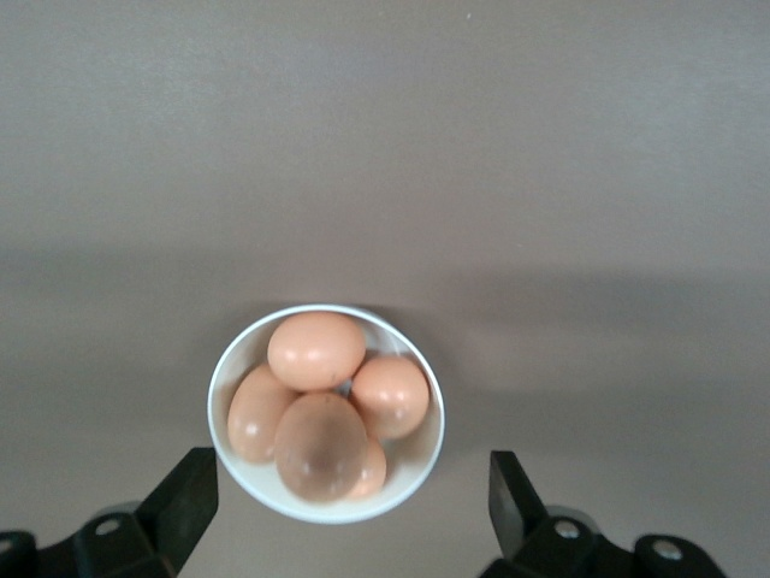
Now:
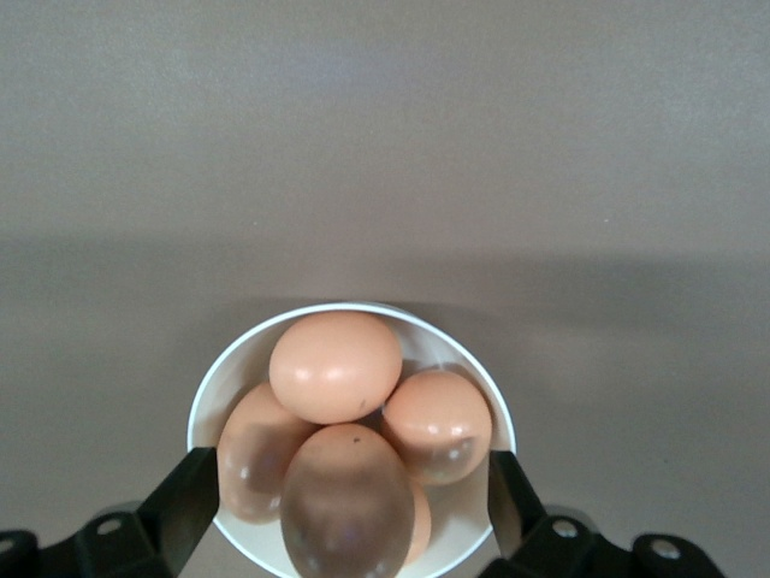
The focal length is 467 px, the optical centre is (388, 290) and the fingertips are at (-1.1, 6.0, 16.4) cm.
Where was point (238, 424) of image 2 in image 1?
[245, 392]
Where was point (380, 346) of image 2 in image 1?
[349, 337]
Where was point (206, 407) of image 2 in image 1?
[221, 380]
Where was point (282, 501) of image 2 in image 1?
[275, 447]
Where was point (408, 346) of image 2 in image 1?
[372, 338]
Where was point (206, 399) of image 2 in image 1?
[222, 374]
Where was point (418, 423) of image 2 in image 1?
[375, 392]
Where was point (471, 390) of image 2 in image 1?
[415, 371]
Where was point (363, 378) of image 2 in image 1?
[335, 359]
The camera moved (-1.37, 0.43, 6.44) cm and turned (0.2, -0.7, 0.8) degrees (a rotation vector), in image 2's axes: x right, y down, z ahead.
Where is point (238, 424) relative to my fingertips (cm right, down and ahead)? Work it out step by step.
In image 1: (245, 392)
Lens distortion: small
Without the rotation = (245, 392) rotated by (-0.2, 0.7, -0.8) degrees = (253, 395)
Shift in y = 395 - 424 = -29 px
Pixels from centre = 395 - 290 = 105 px
Depth = (focal length * move down - pixels from centre * move ahead) / shift = (467 * 0.43 - 105 * 6.44) / (-29) = (200.81 - 676.2) / (-29) = -475.39 / (-29) = 16.4 cm
Right of the camera = (x - centre x) * depth / focal length = (238 - 388) * 16.4 / 467 = -5.3 cm
Down from the camera = (y - centre y) * depth / focal length = (424 - 290) * 16.4 / 467 = 4.7 cm
From the fingertips = (right, down, depth) - fingertips = (-5.3, 4.7, 16.4) - (-1.1, 6.0, 16.4) = (-4.2, -1.3, 0.0) cm
Is that point where the fingertips would close? maybe
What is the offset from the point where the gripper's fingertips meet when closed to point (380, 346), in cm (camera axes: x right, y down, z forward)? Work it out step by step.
In image 1: (349, 337)
Lens distortion: small
Without the rotation = (349, 337) rotated by (-0.2, 0.7, -0.8) degrees = (355, 339)
Shift in x = 355 - 380 = -25 px
Pixels from centre = 355 - 388 = -33 px
Depth = (focal length * move right - pixels from centre * move ahead) / shift = (467 * (-1.37) - (-33) * 6.44) / (-25) = (-639.79 - (-212.52)) / (-25) = -427.27 / (-25) = 17.1 cm
Right of the camera = (x - centre x) * depth / focal length = (380 - 388) * 17.1 / 467 = -0.3 cm
Down from the camera = (y - centre y) * depth / focal length = (346 - 290) * 17.1 / 467 = 2.1 cm
From the fingertips = (right, down, depth) - fingertips = (-0.3, 2.1, 17.1) - (-1.1, 6.0, 16.4) = (0.8, -3.9, 0.7) cm
Is that point where the fingertips would close? no
